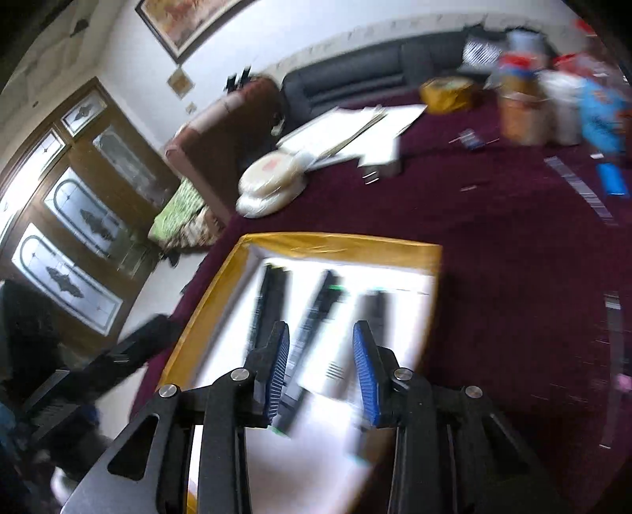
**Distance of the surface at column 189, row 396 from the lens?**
6.3 centimeters

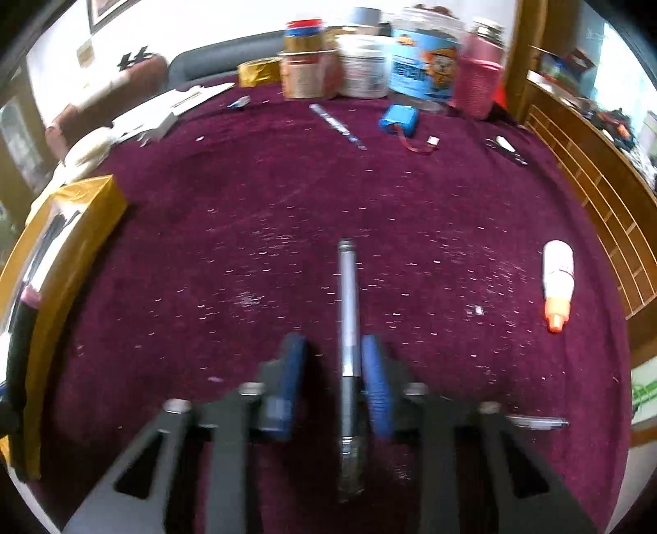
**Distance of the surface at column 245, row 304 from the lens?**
14.0 centimeters

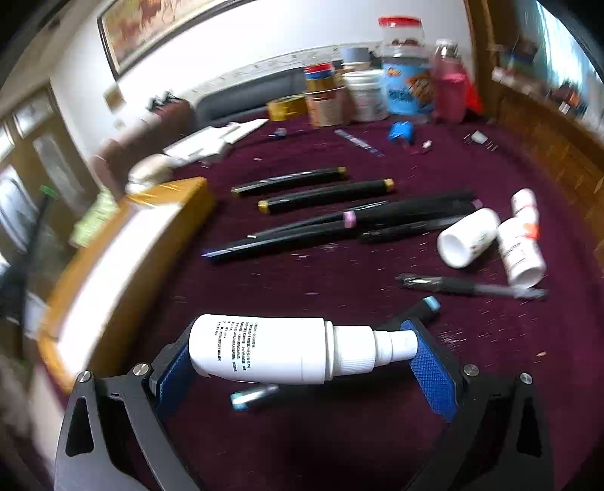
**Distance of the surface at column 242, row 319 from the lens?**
9.1 centimeters

